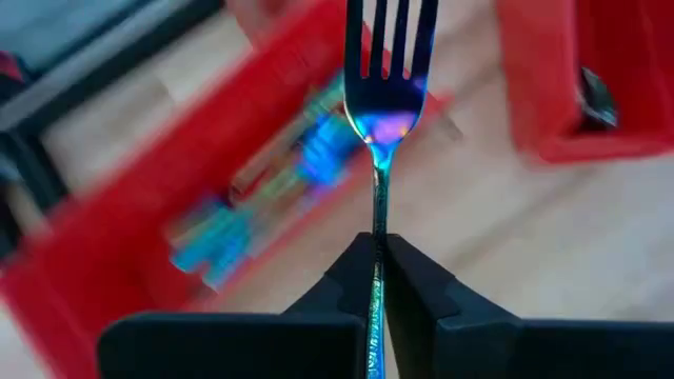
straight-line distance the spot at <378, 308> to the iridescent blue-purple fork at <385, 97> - 6.2 centimetres
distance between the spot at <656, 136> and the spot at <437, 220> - 16.2 centimetres
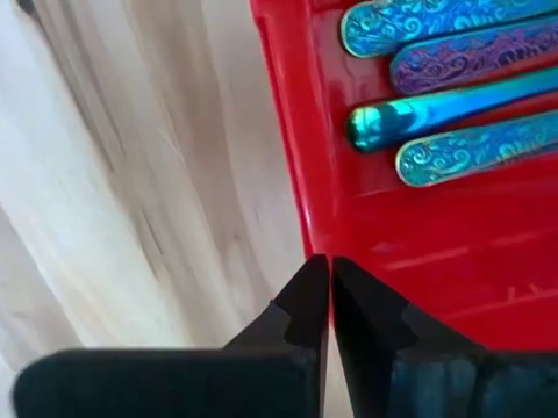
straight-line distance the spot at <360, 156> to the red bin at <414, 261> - 5.5 centimetres
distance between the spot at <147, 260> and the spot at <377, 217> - 11.4 centimetres
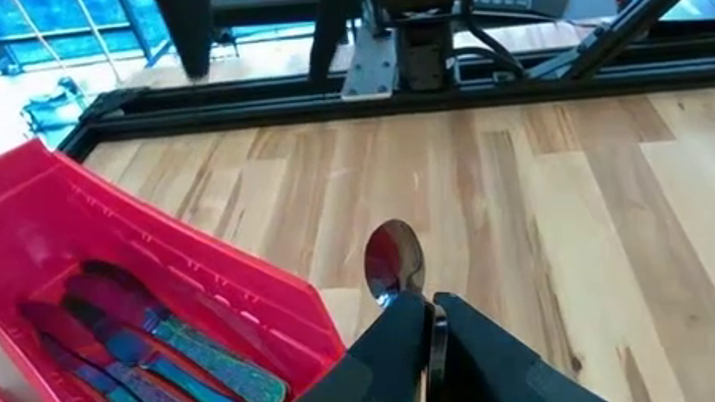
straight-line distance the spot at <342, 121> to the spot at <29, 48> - 349.1 centimetres
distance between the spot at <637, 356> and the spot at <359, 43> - 44.3 centimetres
